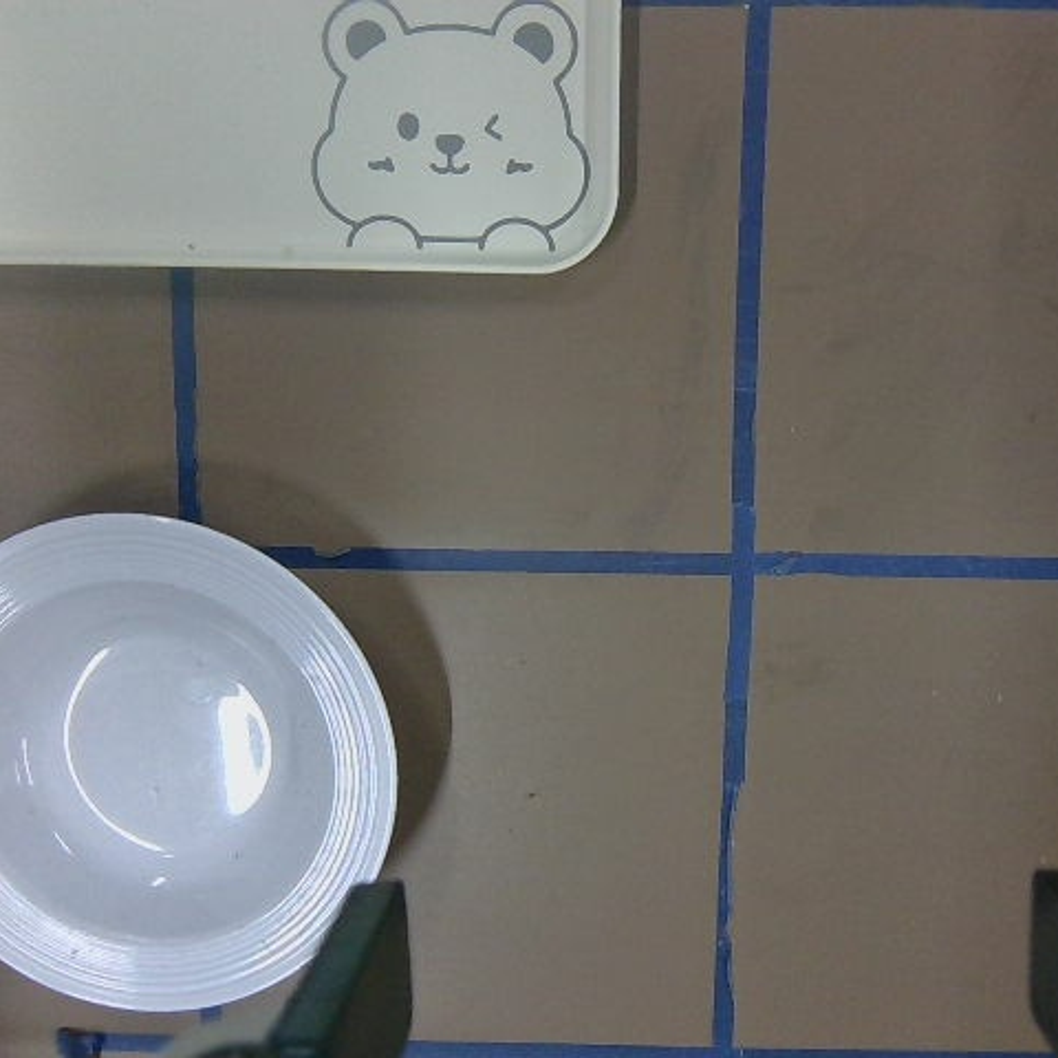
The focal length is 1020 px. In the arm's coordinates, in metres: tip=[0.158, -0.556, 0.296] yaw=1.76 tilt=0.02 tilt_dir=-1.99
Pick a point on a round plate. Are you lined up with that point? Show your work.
Round plate: at (164, 761)
Going straight down, the gripper lands at: (678, 605)
Offset right in the image: about -0.236 m
Offset up in the image: about -0.068 m
Image right, in the arm's axes = (cos(yaw), sin(yaw)) = (cos(1.76), sin(1.76)) = (-0.188, 0.982)
Image up, in the arm's axes = (-sin(yaw), cos(yaw)) = (-0.982, -0.188)
Move = offset right * image right + offset up * image up = -0.236 * (-0.188, 0.982) + (-0.068) * (-0.982, -0.188) = (0.111, -0.219) m
New position = tip + move = (0.158, -0.556) + (0.111, -0.219) = (0.269, -0.775) m
Length of the move = sqrt(0.111^2 + (-0.219)^2) = 0.246 m
Lined up (within 0.02 m)? 0.246 >= 0.02, so no
